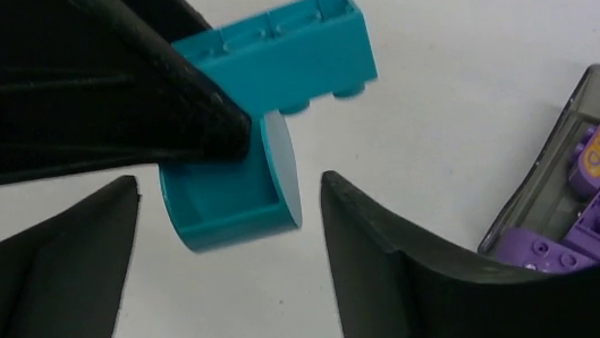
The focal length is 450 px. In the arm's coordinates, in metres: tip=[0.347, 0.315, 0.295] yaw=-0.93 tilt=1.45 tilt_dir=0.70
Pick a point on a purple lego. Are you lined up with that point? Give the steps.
Purple lego: at (526, 248)
Spot straight below the gripper: (229, 182)
Error right in the image ≈ 0.112 m
Error up in the image ≈ 0.024 m (measured in the arm's xy plane; from this camera angle, the point appears below the landing spot)
Image right, in the arm's axes = (cos(yaw), sin(yaw)) = (cos(-0.93), sin(-0.93)) = (0.598, -0.802)
Image up, in the arm's axes = (-sin(yaw), cos(yaw)) = (0.802, 0.598)
Move = error right × image right + error up × image up = 0.112 × (0.598, -0.802) + 0.024 × (0.802, 0.598) = (0.086, -0.075) m
Target = tip + move = (0.347, 0.315) + (0.086, -0.075) = (0.433, 0.240) m
Length of the move = √(0.086² + (-0.075)²) = 0.114 m
Lined up (within 0.02 m)? 0.114 ≥ 0.02, so no
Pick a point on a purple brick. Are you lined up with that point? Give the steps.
Purple brick: at (586, 177)
Spot straight below the gripper: (229, 182)
Error right in the image ≈ 0.162 m
Error up in the image ≈ 0.069 m
Image right, in the arm's axes = (cos(yaw), sin(yaw)) = (cos(-0.93), sin(-0.93)) = (0.598, -0.802)
Image up, in the arm's axes = (-sin(yaw), cos(yaw)) = (0.802, 0.598)
Move = error right × image right + error up × image up = 0.162 × (0.598, -0.802) + 0.069 × (0.802, 0.598) = (0.152, -0.089) m
Target = tip + move = (0.347, 0.315) + (0.152, -0.089) = (0.499, 0.226) m
Length of the move = √(0.152² + (-0.089)²) = 0.176 m
Lined up (within 0.02 m)? 0.176 ≥ 0.02, so no
